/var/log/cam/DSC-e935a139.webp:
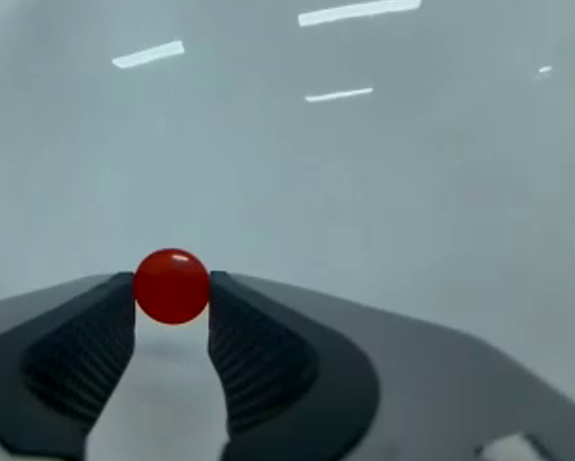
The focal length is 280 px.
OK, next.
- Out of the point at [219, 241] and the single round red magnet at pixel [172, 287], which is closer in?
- That's the single round red magnet at pixel [172, 287].
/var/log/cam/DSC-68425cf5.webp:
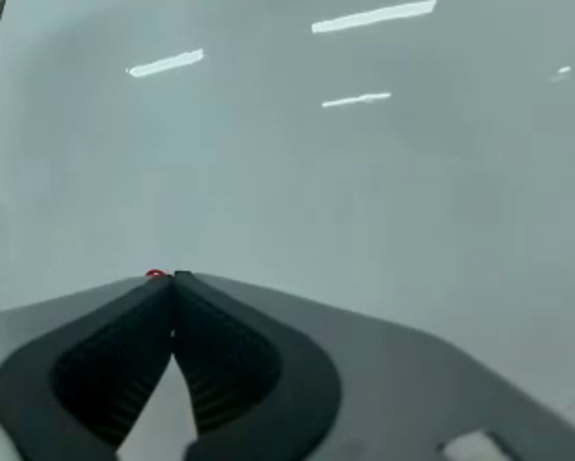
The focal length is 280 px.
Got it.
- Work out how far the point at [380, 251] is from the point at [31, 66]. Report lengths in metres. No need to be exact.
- roughly 0.52 metres
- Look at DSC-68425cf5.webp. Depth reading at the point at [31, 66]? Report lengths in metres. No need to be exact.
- It's roughly 0.26 metres from the lens.
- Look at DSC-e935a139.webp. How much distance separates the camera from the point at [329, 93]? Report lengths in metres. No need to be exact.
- Roughly 0.21 metres from the viewpoint.
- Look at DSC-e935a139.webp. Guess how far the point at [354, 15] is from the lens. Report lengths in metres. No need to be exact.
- Estimated at 0.20 metres.
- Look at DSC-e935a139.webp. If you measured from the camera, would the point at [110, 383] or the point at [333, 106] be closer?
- Should be the point at [110, 383].
